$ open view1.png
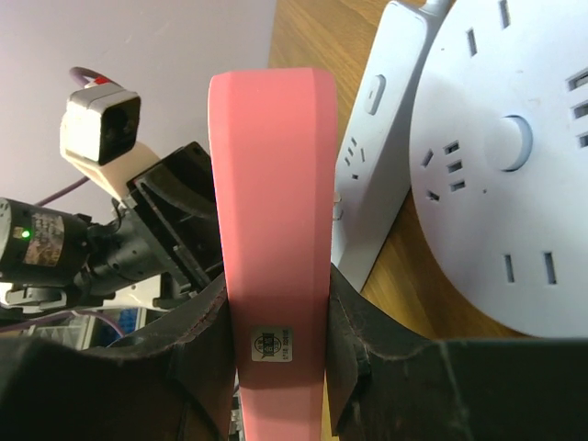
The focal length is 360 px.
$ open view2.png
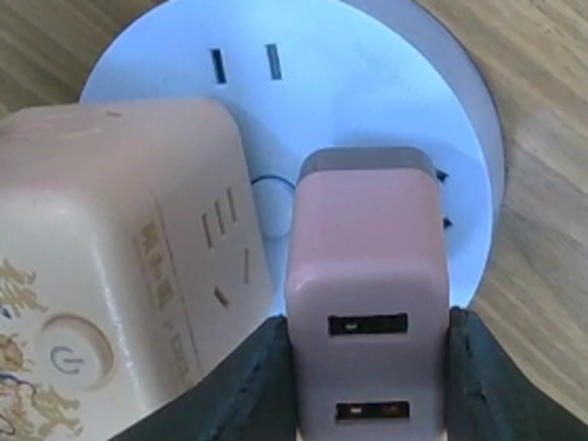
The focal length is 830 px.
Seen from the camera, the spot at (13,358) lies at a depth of fifteen centimetres.
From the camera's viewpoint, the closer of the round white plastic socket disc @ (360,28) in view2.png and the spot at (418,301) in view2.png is the spot at (418,301) in view2.png.
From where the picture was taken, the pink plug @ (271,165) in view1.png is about nine centimetres away.
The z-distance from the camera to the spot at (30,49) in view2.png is twenty-three centimetres.
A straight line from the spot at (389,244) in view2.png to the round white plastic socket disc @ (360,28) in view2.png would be six centimetres long.
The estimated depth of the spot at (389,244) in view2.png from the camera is thirteen centimetres.
